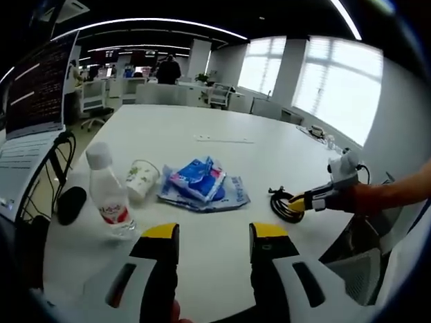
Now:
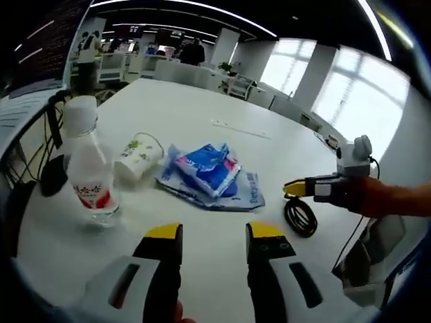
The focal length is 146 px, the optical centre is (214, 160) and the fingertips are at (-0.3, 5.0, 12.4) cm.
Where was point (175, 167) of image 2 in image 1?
[171, 183]
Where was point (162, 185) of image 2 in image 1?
[163, 199]
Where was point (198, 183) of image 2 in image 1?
[191, 193]
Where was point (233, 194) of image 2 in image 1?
[222, 197]
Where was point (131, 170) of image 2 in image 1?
[137, 191]
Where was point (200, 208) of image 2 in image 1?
[197, 212]
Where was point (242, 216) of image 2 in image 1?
[232, 213]
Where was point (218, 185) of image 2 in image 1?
[208, 192]
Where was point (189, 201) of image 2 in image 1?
[186, 208]
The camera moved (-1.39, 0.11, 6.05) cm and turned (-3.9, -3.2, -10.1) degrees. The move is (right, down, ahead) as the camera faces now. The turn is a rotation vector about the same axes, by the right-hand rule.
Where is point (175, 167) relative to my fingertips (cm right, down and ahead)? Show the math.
In image 1: (171, 183)
Lens distortion: small
Corrected for the turn = (171, 183) rotated by (3.9, 3.2, 10.1) degrees = (178, 166)
Disparity in x = 178 - 175 = 3 px, too small to triangulate
Depth: about 27.4 cm
Right of the camera: about -7.5 cm
Down from the camera: about 1.4 cm
From the fingertips = (right, down, depth) - fingertips = (-7.5, 1.4, 27.4) - (-0.3, 5.0, 12.4) = (-7.2, -3.6, 15.0) cm
Would closing now pinch that exact spot? no
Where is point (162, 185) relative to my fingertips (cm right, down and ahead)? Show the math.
In image 1: (163, 199)
Lens distortion: small
Corrected for the turn = (163, 199) rotated by (3.9, 3.2, 10.1) degrees = (168, 179)
Disparity in x = 168 - 162 = 6 px, too small to triangulate
Depth: about 24.0 cm
Right of the camera: about -9.0 cm
Down from the camera: about 4.2 cm
From the fingertips = (right, down, depth) - fingertips = (-9.0, 4.2, 24.0) - (-0.3, 5.0, 12.4) = (-8.7, -0.8, 11.6) cm
Would closing now pinch that exact spot? no
